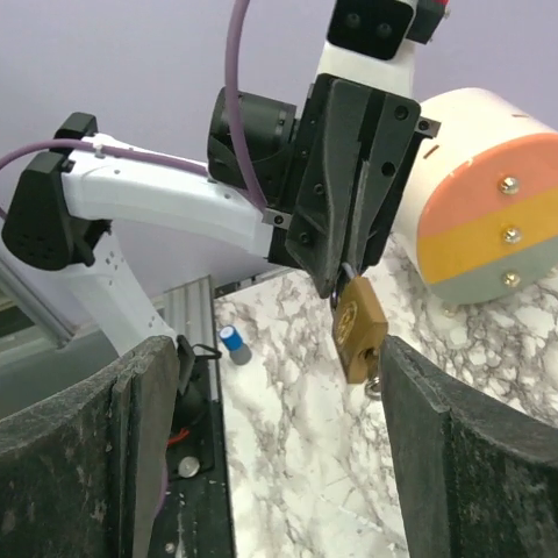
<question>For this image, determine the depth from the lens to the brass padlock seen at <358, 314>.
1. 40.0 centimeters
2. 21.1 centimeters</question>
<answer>2</answer>
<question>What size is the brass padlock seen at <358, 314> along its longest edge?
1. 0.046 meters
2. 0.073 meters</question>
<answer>1</answer>
